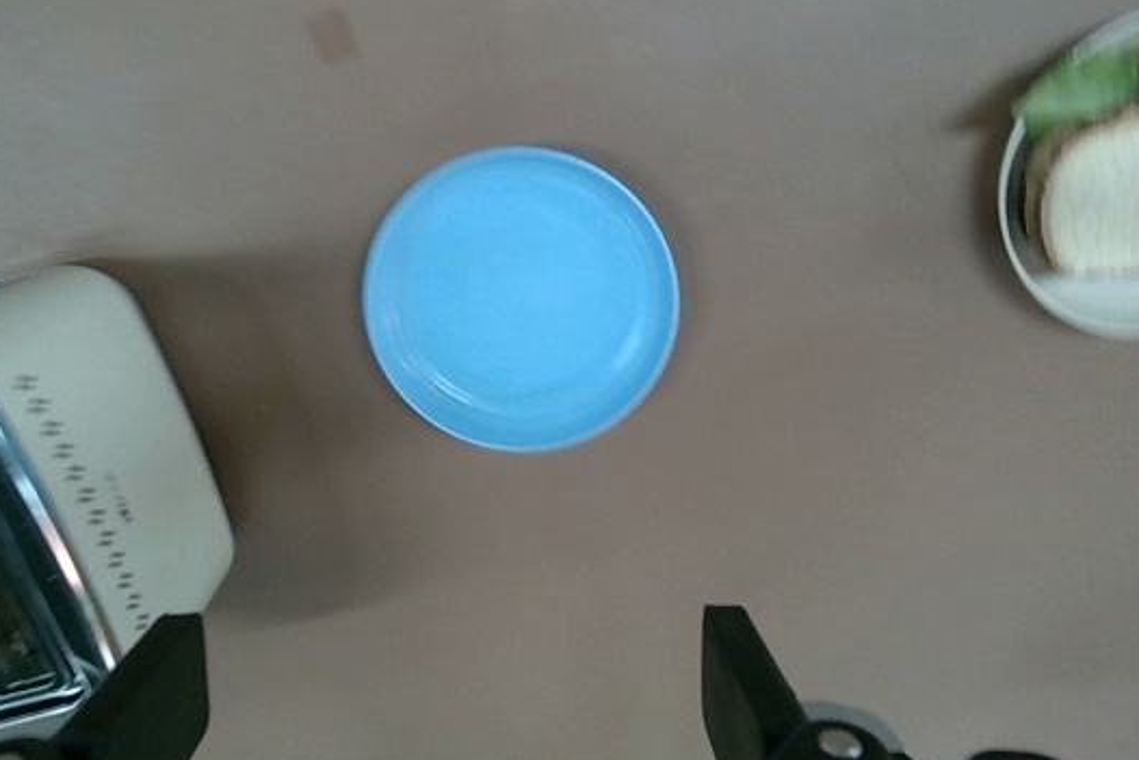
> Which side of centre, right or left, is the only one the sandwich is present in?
right
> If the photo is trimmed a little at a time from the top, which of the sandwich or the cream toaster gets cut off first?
the sandwich
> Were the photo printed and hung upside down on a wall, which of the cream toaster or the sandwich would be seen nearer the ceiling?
the cream toaster
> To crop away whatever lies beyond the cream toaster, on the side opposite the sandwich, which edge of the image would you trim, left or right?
left
